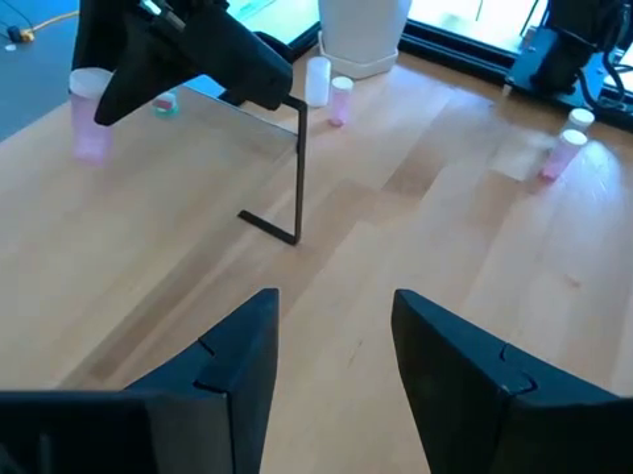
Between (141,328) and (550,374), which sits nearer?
(550,374)

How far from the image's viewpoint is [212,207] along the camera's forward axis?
30.3 centimetres

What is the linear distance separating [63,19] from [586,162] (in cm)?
286.0

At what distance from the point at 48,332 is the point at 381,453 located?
265 millimetres

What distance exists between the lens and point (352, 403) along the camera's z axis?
14.56 inches

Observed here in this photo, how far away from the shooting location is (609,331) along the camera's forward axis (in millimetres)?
431

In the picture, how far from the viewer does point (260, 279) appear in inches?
17.29

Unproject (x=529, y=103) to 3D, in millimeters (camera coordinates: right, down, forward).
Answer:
(320, -201, 656)

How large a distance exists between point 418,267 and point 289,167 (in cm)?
20.4

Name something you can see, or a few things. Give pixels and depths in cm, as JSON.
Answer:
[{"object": "white pot", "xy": [363, 32], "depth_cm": 62.5}, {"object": "black post", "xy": [300, 171], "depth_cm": 37.9}, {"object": "pink bottle", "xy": [87, 112], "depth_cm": 27.5}]

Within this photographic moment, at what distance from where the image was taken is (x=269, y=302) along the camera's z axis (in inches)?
3.85

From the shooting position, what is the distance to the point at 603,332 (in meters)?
0.429

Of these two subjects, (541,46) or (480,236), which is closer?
(480,236)

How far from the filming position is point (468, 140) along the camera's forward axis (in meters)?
0.596

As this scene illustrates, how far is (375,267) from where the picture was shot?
458 millimetres

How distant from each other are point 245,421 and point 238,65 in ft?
0.589

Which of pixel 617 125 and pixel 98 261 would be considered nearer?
pixel 98 261

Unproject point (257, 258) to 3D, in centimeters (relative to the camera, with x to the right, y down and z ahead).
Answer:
(-6.3, 2.3, 45.5)
